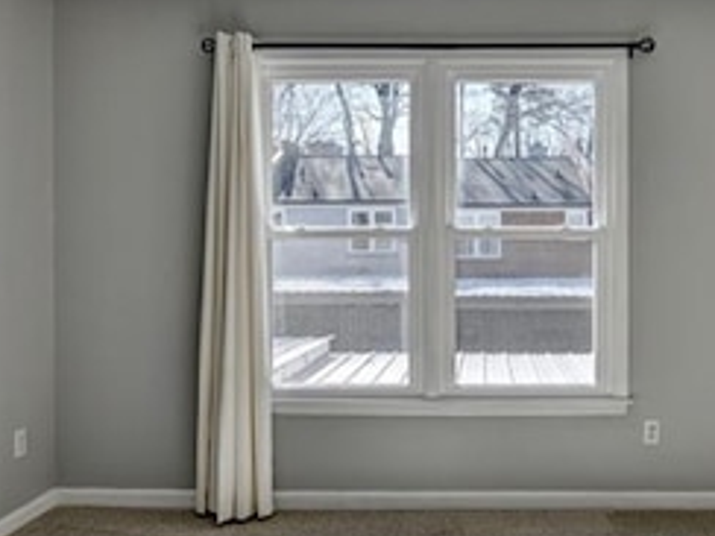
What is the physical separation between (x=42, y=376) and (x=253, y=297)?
1054 mm

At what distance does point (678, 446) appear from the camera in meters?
3.93

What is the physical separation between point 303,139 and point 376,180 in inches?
15.7

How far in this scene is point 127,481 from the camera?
429 centimetres

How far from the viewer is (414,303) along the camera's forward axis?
4.08 m

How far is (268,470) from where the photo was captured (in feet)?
13.2

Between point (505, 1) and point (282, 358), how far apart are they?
1.97 m

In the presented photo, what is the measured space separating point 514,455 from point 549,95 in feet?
5.54

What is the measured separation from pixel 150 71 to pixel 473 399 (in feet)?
6.99

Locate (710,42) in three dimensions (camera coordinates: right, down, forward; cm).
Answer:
(164, -105, 382)

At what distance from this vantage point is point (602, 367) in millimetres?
3970

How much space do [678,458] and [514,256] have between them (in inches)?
47.4

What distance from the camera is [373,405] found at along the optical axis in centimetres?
408

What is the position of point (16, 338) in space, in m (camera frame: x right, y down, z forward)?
(-1.44, 0.29, 4.00)

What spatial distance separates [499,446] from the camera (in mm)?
4046

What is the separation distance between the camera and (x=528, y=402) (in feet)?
13.1

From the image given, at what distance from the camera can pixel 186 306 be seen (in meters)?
4.20

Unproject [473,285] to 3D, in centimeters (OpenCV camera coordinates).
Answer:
(56, 8, 406)
